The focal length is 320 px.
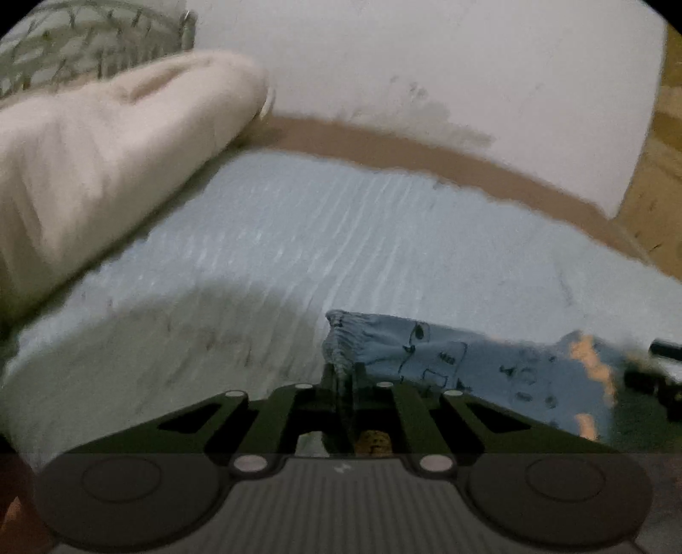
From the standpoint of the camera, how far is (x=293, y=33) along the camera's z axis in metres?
1.039

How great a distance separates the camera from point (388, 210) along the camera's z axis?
1.334ft

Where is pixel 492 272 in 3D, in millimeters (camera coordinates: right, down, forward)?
(169, -26, 333)

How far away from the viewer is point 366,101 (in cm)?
118.5

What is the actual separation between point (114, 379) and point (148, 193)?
25.3 centimetres

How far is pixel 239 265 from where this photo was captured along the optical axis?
0.277m

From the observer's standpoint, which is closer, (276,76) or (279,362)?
(279,362)

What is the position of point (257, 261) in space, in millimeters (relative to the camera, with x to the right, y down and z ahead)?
(-81, -32, 285)

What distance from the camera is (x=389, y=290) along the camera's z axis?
278 millimetres

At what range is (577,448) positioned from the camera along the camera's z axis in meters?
0.055

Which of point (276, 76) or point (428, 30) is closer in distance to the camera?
point (428, 30)

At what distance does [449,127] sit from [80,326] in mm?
1390

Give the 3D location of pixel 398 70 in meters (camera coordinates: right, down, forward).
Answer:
(0.226, -0.943, 1.060)

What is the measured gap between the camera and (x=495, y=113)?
1.050 meters

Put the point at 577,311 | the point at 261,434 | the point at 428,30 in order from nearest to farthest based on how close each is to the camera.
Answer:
the point at 261,434 < the point at 577,311 < the point at 428,30

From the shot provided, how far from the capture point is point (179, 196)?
37.2cm

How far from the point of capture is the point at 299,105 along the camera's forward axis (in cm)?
126.3

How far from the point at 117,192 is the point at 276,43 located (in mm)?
1320

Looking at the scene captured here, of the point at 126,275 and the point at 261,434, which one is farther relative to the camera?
the point at 126,275

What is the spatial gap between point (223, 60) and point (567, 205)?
3.600ft

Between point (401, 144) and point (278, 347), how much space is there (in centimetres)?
91.2

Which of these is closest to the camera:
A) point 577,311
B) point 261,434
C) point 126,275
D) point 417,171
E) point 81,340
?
point 261,434

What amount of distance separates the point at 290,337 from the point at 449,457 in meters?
0.170
